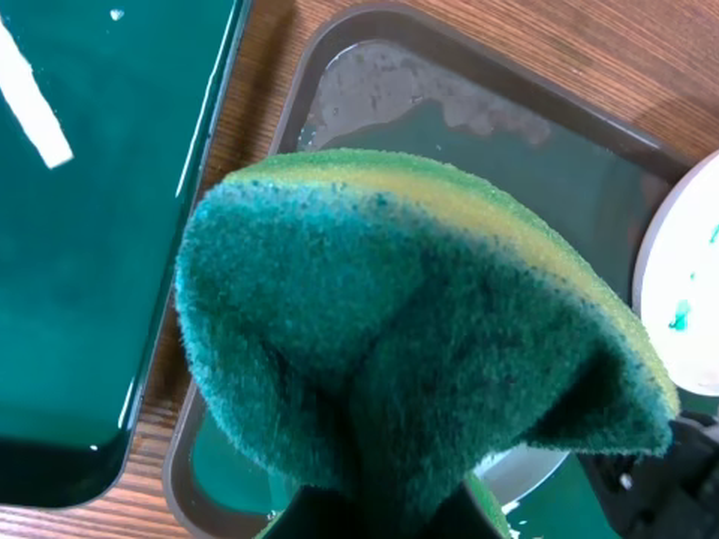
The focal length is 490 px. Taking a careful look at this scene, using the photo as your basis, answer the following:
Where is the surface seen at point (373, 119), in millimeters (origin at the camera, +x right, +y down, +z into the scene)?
(8, -80, 259)

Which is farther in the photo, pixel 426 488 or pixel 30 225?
pixel 30 225

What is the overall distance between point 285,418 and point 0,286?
8.57 inches

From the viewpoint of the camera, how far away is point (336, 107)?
25.4 centimetres

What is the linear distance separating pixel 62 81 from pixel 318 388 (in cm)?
21.8

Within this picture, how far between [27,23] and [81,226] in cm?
8.9

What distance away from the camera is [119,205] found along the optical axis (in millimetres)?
238

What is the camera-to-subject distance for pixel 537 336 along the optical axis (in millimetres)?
65

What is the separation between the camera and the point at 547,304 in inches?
2.52

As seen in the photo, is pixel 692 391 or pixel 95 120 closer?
pixel 95 120

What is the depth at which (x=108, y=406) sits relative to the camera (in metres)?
0.25

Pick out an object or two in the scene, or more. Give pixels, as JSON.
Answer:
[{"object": "folded sponge", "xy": [403, 330]}]

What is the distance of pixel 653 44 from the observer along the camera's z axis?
11.56 inches

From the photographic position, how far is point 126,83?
0.755ft

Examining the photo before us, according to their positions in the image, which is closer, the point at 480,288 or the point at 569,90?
the point at 480,288

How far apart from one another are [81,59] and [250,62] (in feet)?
0.24

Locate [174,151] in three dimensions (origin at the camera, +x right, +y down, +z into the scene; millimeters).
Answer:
(-89, -57, 239)

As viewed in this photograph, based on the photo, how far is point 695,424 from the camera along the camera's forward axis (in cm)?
22.1
